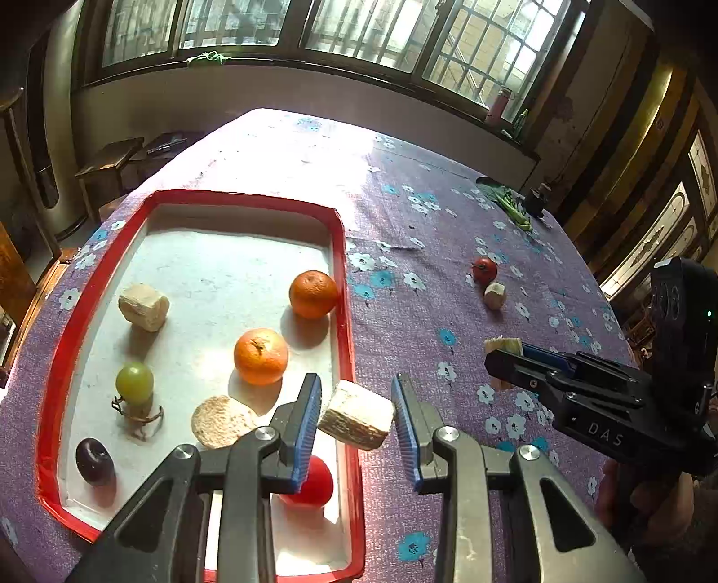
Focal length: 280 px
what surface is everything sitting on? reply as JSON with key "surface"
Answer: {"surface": "table with a purple floral tablecloth"}
Depth ordering question: the pale sugarcane chunk at (x=357, y=420) in front of the spot at pixel (x=314, y=245) relative to the camera? Reply YES or NO.
Answer: YES.
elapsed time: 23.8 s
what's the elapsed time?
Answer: 23.8 s
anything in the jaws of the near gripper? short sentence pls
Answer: It's holding a pale, off-white chunk.
Work out whether the round slice at (x=222, y=422) or the spot at pixel (x=573, y=223) is the more distant one.
Answer: The spot at pixel (x=573, y=223).
which is deeper the red tray at (x=341, y=314) or the red tomato at (x=314, y=483)
Answer: The red tray.
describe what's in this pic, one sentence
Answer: A gripper holds a pale chunk near a red-rimmed white tray of fruit and other pale pieces on a floral-covered table, with a second gripper at the right holding another pale piece.
